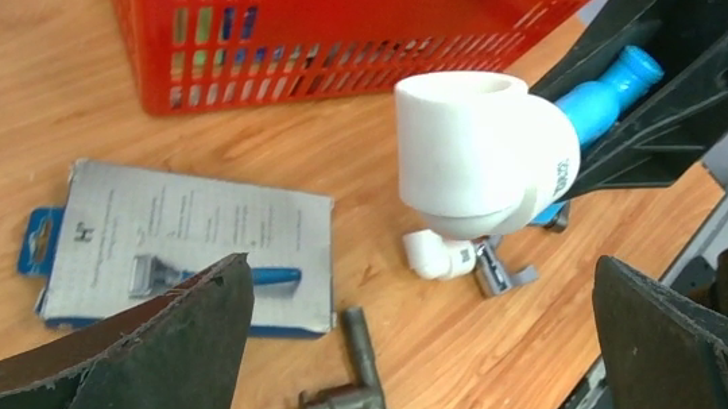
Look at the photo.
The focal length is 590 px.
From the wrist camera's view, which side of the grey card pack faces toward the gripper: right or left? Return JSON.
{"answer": "right"}
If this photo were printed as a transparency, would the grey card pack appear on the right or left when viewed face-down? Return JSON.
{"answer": "right"}
